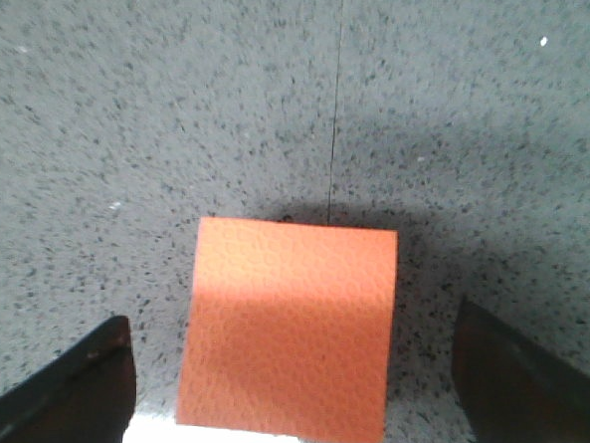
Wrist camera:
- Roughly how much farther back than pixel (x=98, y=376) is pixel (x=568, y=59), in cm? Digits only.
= 12.6
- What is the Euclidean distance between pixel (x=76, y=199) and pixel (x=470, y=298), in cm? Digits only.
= 17.6
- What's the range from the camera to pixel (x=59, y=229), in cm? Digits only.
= 21.8
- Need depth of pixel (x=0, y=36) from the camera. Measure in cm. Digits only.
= 23.9
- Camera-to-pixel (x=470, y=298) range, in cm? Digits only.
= 20.3
